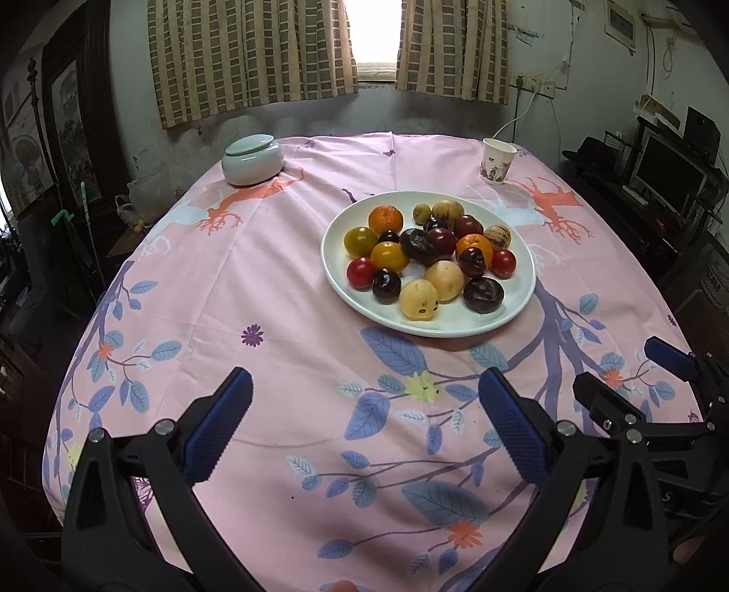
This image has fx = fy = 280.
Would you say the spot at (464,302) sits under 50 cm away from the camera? yes
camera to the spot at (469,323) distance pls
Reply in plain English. It's 26.8 cm away.
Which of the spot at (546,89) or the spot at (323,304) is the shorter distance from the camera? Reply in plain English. The spot at (323,304).
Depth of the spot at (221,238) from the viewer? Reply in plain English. Somewhere near 38.9 cm.
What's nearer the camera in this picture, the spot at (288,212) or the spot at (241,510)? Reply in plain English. The spot at (241,510) is nearer.
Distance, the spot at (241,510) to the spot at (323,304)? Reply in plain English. Roughly 22.2 cm.
